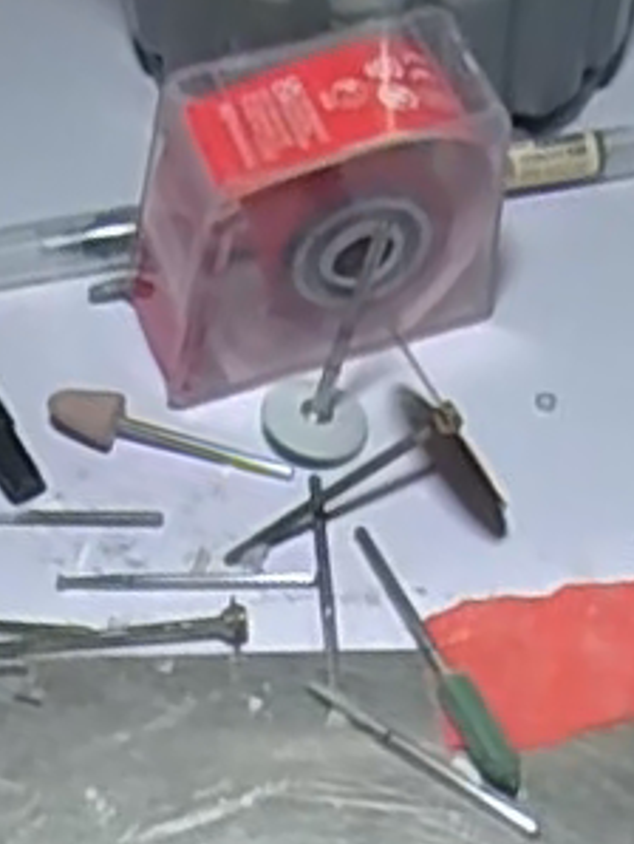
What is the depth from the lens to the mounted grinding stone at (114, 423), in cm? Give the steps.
Opposite edges: (54, 428), (286, 465)
True span parallel to the image plane: about 4.2 cm
Apparent span = sqrt((286 - 54)^2 + (465 - 428)^2) = 235 px
Focal length: about 1600 px
Depth = focal length * true span / apparent span = 1600 * 4.2 / 235 = 28.6 cm
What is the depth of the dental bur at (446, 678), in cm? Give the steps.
Opposite edges: (360, 526), (517, 796)
True span parallel to the image plane: about 5.1 cm
Apparent span = sqrt((517 - 360)^2 + (796 - 526)^2) = 312 px
Depth = focal length * true span / apparent span = 1600 * 5.1 / 312 = 26.2 cm
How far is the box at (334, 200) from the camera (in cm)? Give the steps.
Opposite edges: (136, 253), (510, 143)
True span parallel to the image plane: about 6.9 cm
Apparent span = sqrt((510 - 136)^2 + (253 - 143)^2) = 390 px
Depth = focal length * true span / apparent span = 1600 * 6.9 / 390 = 28.3 cm
